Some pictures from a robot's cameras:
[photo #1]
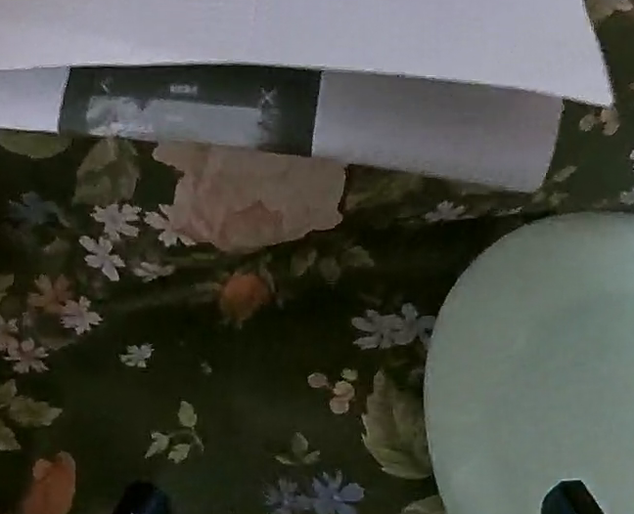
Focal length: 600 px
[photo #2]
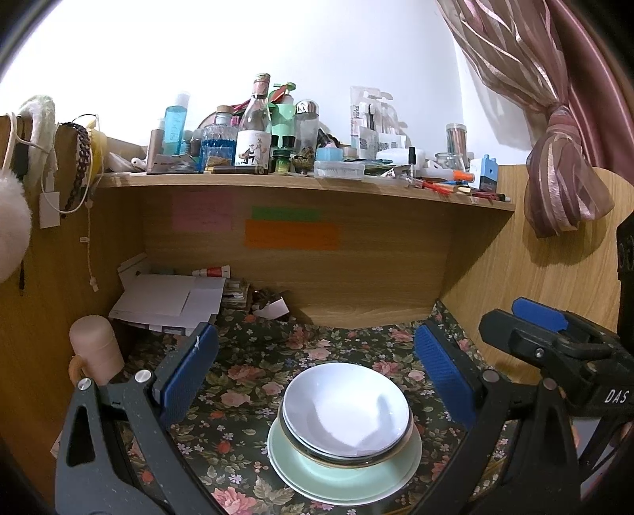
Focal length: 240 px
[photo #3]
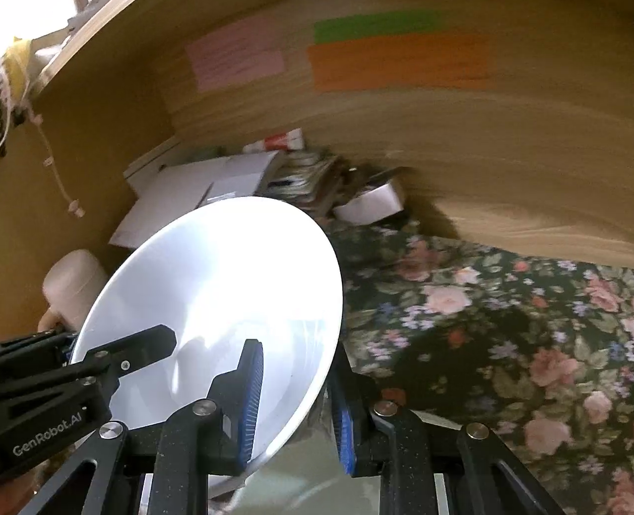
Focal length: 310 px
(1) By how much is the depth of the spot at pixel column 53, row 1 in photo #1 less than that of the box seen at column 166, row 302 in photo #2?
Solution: 27.1 cm
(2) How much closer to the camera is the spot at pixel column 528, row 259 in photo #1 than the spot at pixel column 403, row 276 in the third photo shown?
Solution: 14.9 cm
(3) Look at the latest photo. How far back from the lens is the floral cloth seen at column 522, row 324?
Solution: 26.1 cm
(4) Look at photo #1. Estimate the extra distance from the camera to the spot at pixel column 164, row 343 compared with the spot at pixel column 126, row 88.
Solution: 8.4 cm
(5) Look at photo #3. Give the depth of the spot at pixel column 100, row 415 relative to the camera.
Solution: 8.0 cm
